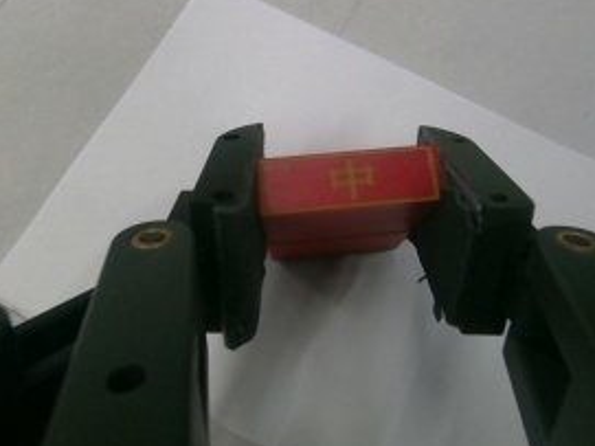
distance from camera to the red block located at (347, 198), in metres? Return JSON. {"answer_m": 0.087}
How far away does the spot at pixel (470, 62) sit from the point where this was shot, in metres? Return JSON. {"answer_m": 0.142}
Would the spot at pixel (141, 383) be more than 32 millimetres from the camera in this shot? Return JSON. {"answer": true}
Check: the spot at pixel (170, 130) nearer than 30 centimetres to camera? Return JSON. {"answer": true}
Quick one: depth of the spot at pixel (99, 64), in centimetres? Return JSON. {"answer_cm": 13.7}
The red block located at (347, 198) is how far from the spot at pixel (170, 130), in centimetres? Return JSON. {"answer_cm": 6.6}
